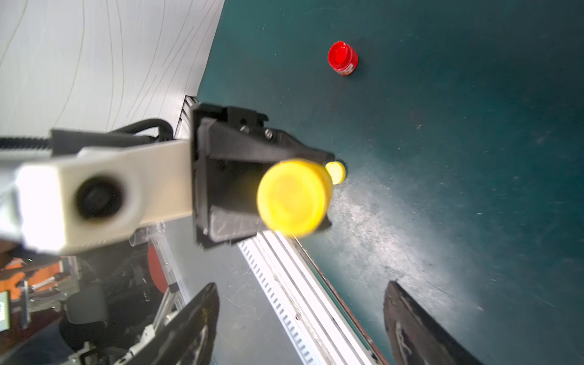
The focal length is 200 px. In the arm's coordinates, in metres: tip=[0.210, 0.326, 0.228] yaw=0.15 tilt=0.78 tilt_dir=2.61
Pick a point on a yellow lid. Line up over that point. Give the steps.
Yellow lid: at (295, 189)
Spot straight below the gripper: (400, 221)
Gap right in the image ≈ 0.002 m
Gap up in the image ≈ 0.046 m
Image right, in the arm's axes = (cos(yaw), sin(yaw)) = (cos(0.15), sin(0.15)) = (0.989, 0.149)
Image up, in the arm's axes = (-sin(yaw), cos(yaw)) = (-0.149, 0.989)
Move = gap right · image right + gap up · image up = 0.002 · (0.989, 0.149) + 0.046 · (-0.149, 0.989) = (-0.005, 0.046) m
Target = tip + move = (0.210, 0.326) + (-0.005, 0.046) = (0.205, 0.372) m
Length of the move = √((-0.005)² + 0.046²) = 0.046 m
Lined up before moving (within 0.02 m)? 0.046 ≥ 0.02, so no
